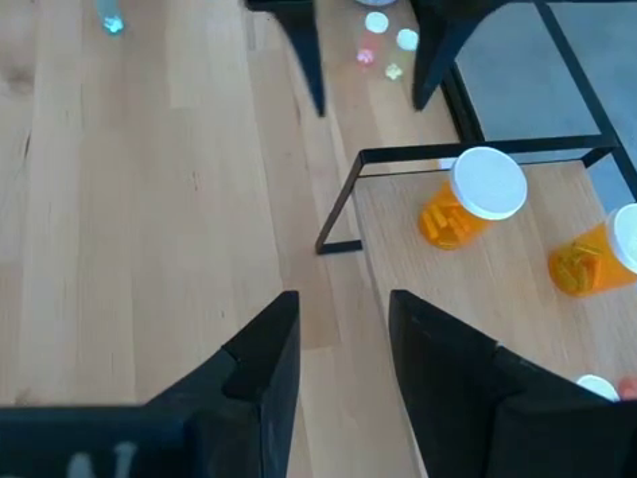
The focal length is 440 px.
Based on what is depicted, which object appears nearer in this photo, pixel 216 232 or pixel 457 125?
pixel 216 232

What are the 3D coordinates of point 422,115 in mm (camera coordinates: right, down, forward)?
(127, -152, 533)

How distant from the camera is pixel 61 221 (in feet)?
1.35

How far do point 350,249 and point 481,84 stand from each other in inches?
61.13

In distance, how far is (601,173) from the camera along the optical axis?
164.6 cm

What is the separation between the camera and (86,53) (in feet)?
1.60

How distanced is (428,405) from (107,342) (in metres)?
0.36

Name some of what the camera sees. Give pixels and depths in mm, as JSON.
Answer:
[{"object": "shelf board", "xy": [515, 288], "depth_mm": 301}]

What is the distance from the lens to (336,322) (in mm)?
418

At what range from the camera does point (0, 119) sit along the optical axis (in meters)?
0.44

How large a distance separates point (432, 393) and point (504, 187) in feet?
0.66

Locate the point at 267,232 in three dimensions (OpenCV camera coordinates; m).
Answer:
(-0.052, -0.007, 0.442)

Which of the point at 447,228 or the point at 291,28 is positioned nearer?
the point at 291,28

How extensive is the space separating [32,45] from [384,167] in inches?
17.39

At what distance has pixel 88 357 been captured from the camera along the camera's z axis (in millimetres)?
370

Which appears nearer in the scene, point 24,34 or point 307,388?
point 307,388

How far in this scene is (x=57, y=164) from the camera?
0.43 m

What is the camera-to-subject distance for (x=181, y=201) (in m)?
0.44
